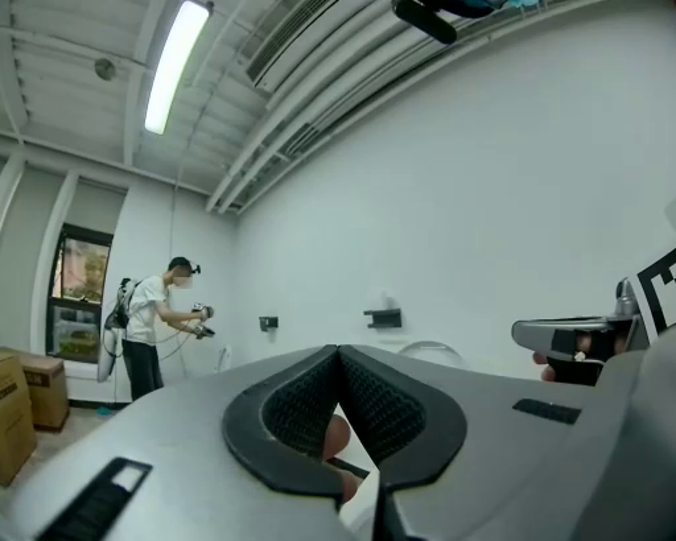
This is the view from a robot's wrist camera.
Of the point at (x=271, y=341) and the point at (x=362, y=239), which is a longer way from the camera? -> My answer is the point at (x=271, y=341).
Of the point at (x=157, y=223) and the point at (x=214, y=136), which is a longer way from the camera? -> My answer is the point at (x=157, y=223).
Of the point at (x=409, y=143) and the point at (x=200, y=119), which is a longer way from the camera? -> My answer is the point at (x=200, y=119).
How far is the point at (x=198, y=284) from me, looking through this camera? Roughly is fine. -> Close to 7 ft.
The point at (x=362, y=239) and the point at (x=157, y=223): distance? Roughly is fine. -> About 8 ft, straight-line.
What's the straight distance from the point at (x=409, y=143) over to the point at (x=200, y=119)? Roughly is fine. -> Around 6 ft, point to point.
